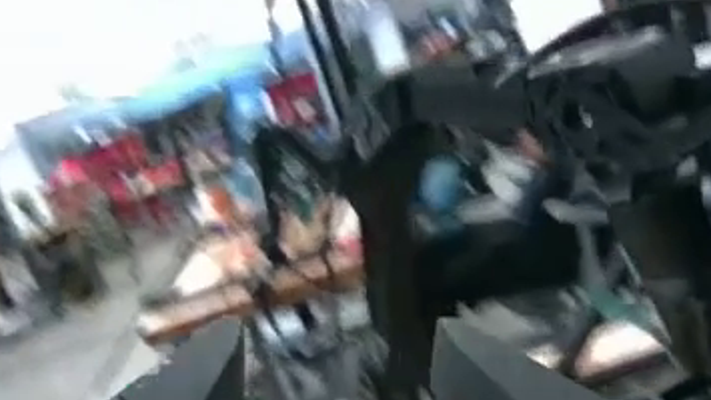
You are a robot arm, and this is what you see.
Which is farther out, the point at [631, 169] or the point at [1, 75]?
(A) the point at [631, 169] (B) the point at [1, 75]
B
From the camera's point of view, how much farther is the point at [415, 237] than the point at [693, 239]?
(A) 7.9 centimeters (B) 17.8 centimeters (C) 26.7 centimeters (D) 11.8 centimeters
C
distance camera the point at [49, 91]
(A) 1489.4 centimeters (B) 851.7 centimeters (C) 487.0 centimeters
C
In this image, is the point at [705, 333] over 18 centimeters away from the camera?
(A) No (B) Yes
B
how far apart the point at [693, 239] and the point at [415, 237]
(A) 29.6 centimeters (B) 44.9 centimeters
A
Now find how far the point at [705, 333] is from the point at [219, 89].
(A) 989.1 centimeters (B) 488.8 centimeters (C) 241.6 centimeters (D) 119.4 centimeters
B
